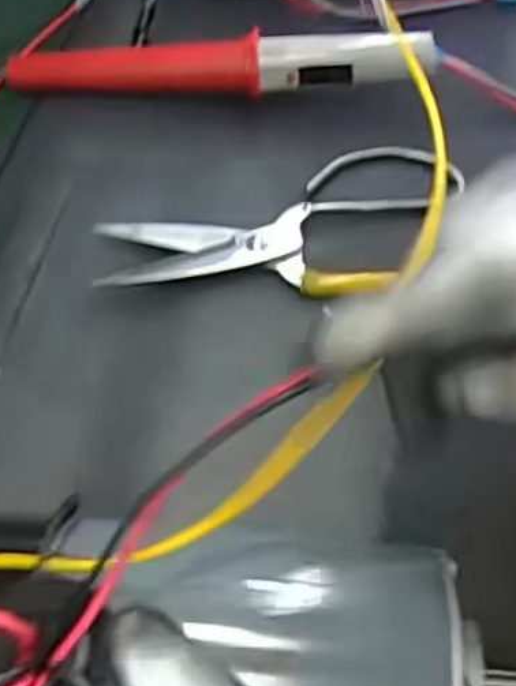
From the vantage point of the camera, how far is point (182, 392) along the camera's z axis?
0.376 meters

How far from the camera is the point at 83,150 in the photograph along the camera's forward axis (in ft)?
1.512

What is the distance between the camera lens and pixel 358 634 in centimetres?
25.1

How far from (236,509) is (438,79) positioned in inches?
13.07

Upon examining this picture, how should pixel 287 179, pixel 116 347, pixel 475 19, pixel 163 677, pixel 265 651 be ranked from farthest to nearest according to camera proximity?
pixel 475 19 → pixel 287 179 → pixel 116 347 → pixel 265 651 → pixel 163 677

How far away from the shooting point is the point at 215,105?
46.3 cm

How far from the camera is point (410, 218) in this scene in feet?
1.375

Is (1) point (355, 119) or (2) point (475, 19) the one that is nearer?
(1) point (355, 119)

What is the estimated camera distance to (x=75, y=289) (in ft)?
1.317

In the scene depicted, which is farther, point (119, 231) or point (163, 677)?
point (119, 231)

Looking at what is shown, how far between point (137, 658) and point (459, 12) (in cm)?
47.2

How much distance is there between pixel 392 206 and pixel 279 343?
4.08 inches

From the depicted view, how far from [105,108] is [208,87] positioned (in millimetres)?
63

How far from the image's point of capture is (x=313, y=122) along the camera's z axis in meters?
0.450

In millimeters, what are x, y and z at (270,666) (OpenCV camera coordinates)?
(5, 95, 251)

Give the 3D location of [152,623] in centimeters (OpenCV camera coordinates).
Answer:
(-2.7, 7.3, 22.3)

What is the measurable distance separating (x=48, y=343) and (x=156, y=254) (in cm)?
6.7

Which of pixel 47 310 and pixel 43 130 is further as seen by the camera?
pixel 43 130

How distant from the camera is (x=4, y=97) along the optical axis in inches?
18.69

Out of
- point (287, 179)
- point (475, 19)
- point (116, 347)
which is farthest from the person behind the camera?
point (475, 19)

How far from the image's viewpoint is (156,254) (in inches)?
15.90

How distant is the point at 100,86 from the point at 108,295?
5.93 inches

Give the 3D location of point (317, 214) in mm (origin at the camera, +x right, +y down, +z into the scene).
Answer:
(32, -69, 417)
